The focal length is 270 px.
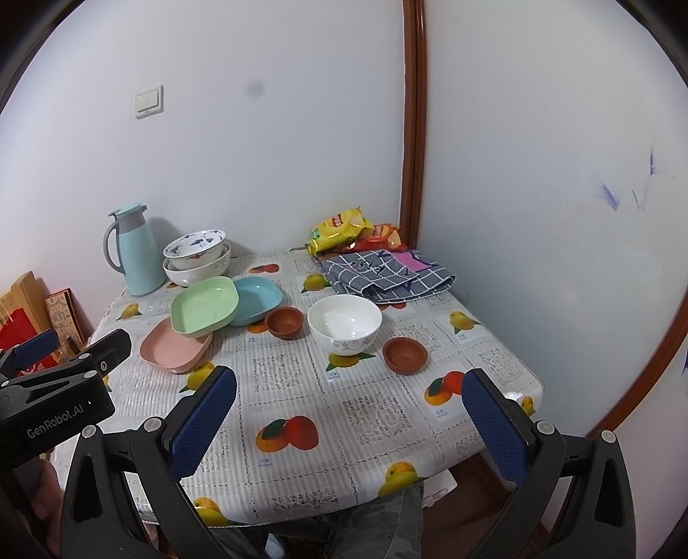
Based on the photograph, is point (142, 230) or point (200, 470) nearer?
point (200, 470)

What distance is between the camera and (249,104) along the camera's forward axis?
553 mm

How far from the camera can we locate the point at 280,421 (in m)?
0.323

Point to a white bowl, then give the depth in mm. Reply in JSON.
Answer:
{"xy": [345, 323], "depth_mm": 480}

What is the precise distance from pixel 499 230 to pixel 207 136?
803 mm

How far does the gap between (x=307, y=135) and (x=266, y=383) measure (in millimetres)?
661

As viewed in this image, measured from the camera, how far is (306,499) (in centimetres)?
23.5

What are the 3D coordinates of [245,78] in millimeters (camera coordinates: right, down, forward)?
(-284, -589, 504)

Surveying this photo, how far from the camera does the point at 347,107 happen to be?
2.139 feet

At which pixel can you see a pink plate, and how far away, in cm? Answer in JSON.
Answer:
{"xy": [174, 350], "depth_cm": 40.7}

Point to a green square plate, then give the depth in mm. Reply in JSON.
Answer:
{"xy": [206, 306], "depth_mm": 473}

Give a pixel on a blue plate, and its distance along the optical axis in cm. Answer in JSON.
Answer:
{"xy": [258, 299], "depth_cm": 55.2}

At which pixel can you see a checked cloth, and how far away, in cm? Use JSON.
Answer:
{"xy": [387, 275], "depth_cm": 60.9}

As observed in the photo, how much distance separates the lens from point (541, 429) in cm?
6.2

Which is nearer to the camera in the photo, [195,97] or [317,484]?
[317,484]

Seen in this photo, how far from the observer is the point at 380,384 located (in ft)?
1.264

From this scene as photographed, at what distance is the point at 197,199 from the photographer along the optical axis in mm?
638

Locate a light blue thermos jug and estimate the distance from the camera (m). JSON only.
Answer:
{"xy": [135, 253], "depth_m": 0.513}

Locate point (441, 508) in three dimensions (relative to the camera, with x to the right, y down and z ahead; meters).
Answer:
(0.337, 0.786, 0.688)

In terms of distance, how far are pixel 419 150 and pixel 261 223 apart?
55.2cm

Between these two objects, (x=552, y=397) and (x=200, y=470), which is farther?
(x=552, y=397)

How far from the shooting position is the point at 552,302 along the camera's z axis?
445 millimetres

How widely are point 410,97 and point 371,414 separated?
869 mm
